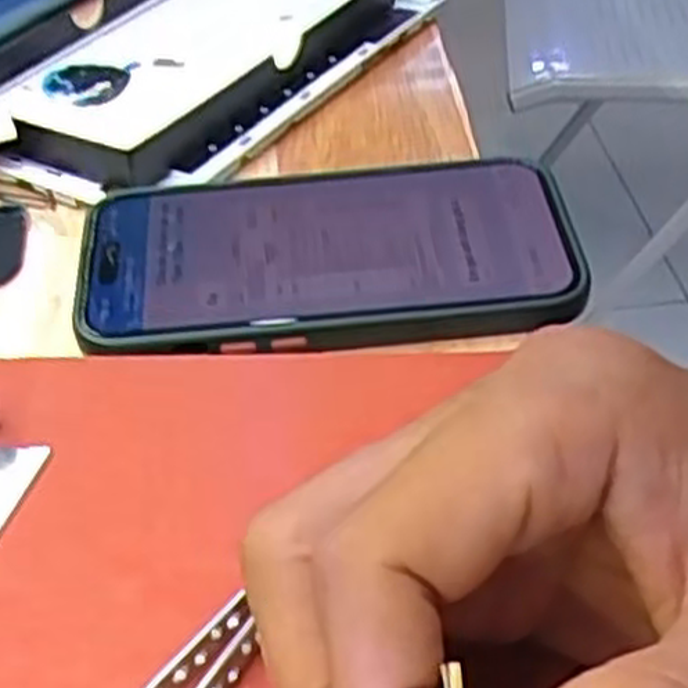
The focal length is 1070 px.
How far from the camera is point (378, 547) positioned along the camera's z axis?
152 millimetres

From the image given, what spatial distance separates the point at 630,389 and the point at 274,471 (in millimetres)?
120

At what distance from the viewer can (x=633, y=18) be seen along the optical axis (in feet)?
3.878

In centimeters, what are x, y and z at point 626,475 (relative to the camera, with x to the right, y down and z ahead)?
(4.2, 2.0, 16.0)

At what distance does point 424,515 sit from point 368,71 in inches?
12.20

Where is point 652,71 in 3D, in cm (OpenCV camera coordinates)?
(33.8, -29.8, 120.7)

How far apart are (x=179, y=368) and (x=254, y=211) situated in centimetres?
6.6

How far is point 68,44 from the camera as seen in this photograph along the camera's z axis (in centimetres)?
43.4

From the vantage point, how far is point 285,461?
0.264 meters

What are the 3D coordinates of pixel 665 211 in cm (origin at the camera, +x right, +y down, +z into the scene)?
(52.1, -21.5, 177.5)

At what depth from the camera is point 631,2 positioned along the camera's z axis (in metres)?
1.181

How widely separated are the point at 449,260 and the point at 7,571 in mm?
153

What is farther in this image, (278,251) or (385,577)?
(278,251)

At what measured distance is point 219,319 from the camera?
0.998 ft

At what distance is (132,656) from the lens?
0.221m

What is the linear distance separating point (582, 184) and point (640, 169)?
10.2cm

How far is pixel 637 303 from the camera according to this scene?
1384 mm

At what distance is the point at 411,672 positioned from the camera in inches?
5.85

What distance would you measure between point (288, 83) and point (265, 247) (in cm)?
11.5

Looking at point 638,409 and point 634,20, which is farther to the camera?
point 634,20

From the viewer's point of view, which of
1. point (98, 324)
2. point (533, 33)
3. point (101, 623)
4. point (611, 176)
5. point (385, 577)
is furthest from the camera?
point (611, 176)

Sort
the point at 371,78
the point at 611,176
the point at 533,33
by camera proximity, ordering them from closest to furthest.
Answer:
the point at 371,78, the point at 533,33, the point at 611,176

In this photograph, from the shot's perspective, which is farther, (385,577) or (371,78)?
(371,78)
